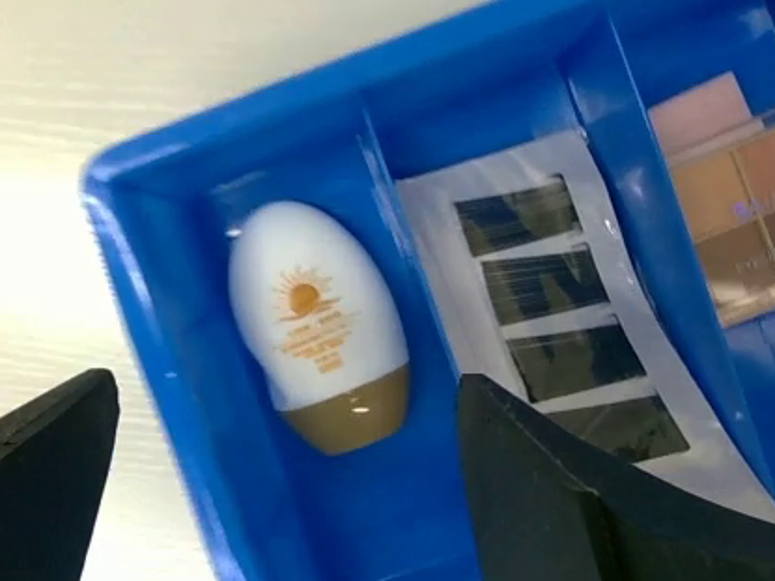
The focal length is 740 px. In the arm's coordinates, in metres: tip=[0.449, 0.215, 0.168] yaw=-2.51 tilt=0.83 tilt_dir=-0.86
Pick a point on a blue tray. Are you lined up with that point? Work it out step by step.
Blue tray: pixel (342, 555)
Where the gripper would land if lowered straight down: (325, 332)
Offset right in the picture ≈ 0.006 m
Offset up in the picture ≈ -0.096 m
Picture right, in the arm's axes = (cos(yaw), sin(yaw)) = (cos(-2.51), sin(-2.51)) = (-0.807, -0.590)
Picture up, in the arm's axes = (-sin(yaw), cos(yaw)) = (0.590, -0.807)
Move = offset right · picture right + offset up · picture up = 0.006 · (-0.807, -0.590) + (-0.096) · (0.590, -0.807) = (-0.061, 0.074) m
Target = tip + move = (0.449, 0.215) + (-0.061, 0.074) = (0.388, 0.289) m
Length of the move = √((-0.061)² + 0.074²) = 0.096 m
Lined up (within 0.02 m)? 0.096 ≥ 0.02, so no
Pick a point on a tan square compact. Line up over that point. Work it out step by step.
Tan square compact: pixel (774, 210)
Where the gripper would land if lowered straight down: (325, 332)
Offset right in the picture ≈ 0.161 m
Offset up in the picture ≈ 0.046 m
Picture right, in the arm's axes = (cos(yaw), sin(yaw)) = (cos(-2.51), sin(-2.51)) = (-0.807, -0.590)
Picture up, in the arm's axes = (-sin(yaw), cos(yaw)) = (0.590, -0.807)
Move = offset right · picture right + offset up · picture up = 0.161 · (-0.807, -0.590) + 0.046 · (0.590, -0.807) = (-0.103, -0.132) m
Target = tip + move = (0.449, 0.215) + (-0.103, -0.132) = (0.346, 0.083) m
Length of the move = √((-0.103)² + (-0.132)²) = 0.167 m
Lined up before the move (within 0.02 m)? 0.167 ≥ 0.02, so no
